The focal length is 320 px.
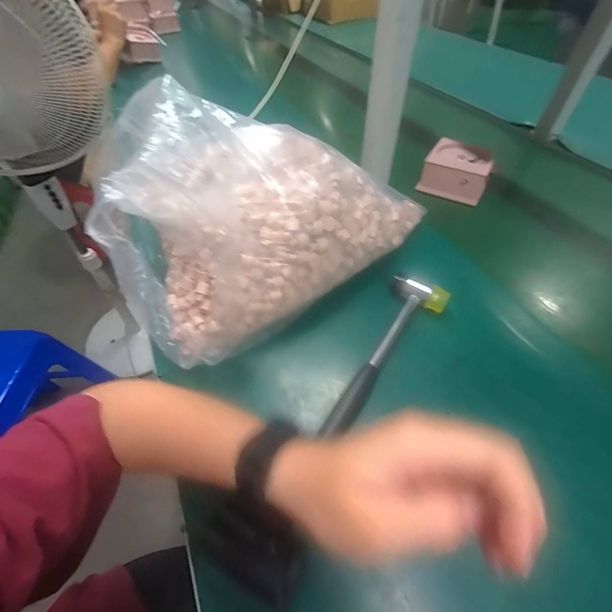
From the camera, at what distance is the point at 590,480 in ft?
1.667

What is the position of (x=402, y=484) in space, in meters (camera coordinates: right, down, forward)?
(0.043, 0.080, 0.142)

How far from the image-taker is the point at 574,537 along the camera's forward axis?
1.585 feet

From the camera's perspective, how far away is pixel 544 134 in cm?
67.3

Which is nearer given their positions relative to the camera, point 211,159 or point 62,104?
point 211,159

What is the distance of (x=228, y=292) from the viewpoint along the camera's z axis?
352mm

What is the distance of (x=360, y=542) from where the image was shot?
142 millimetres

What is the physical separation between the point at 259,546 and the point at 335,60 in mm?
2072

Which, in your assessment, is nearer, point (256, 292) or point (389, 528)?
point (389, 528)

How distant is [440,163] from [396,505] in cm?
56.1

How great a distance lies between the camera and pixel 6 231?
1687mm

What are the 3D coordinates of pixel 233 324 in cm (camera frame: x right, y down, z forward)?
(-8.3, 2.1, 36.2)

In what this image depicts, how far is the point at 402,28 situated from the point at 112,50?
1036mm

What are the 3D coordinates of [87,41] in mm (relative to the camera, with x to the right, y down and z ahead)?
(-373, -450, 541)

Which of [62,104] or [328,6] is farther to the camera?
[328,6]

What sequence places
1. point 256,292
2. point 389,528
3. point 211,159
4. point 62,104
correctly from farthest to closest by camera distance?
point 62,104 → point 256,292 → point 211,159 → point 389,528

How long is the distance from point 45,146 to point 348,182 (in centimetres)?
70.8

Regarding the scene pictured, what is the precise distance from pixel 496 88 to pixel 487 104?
38 millimetres

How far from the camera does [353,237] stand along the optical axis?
1.251 feet

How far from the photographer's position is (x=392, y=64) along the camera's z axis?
431mm

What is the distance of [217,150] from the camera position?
0.271 m

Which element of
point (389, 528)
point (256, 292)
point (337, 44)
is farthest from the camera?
point (337, 44)

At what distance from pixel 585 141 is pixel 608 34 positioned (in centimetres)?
20.9
